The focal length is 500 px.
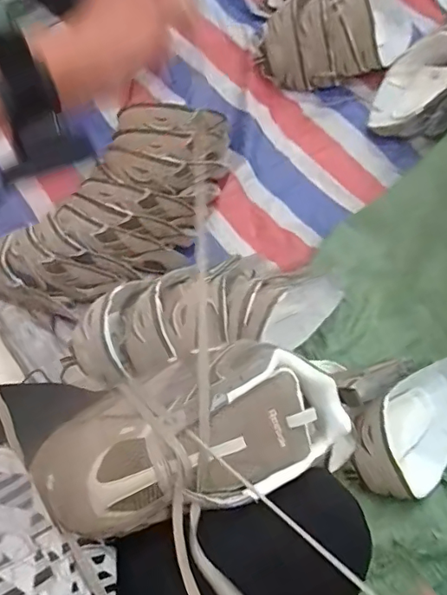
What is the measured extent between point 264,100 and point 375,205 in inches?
13.76

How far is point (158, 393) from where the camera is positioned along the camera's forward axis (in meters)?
0.412

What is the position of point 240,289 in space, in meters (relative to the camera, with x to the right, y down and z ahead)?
(0.024, -0.008, 0.753)

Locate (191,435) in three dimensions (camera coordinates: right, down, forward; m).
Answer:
(-0.025, 0.109, 0.377)

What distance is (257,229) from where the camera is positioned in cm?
93.6

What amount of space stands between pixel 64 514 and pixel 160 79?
2.992 ft

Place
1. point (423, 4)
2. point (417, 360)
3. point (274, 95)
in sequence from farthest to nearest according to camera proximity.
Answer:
point (423, 4) > point (274, 95) > point (417, 360)

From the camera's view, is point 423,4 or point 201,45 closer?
point 201,45

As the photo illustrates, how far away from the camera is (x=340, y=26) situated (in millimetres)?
986

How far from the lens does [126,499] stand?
0.369 metres

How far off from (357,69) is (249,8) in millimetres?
327

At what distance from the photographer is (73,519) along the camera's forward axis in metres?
0.355

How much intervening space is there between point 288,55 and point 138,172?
1.433 ft

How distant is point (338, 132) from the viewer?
106.1cm

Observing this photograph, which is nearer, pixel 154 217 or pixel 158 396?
pixel 158 396

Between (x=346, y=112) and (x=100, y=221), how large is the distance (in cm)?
62.4

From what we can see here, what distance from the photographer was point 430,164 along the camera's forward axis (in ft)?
2.903

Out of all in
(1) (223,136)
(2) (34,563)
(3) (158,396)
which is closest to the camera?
(2) (34,563)

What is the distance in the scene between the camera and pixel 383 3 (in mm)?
1110

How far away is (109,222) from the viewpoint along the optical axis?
77.0 centimetres

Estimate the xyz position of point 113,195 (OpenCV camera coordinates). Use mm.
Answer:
(-173, -155, 785)

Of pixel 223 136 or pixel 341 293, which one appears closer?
pixel 341 293

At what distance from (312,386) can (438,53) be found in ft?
3.005
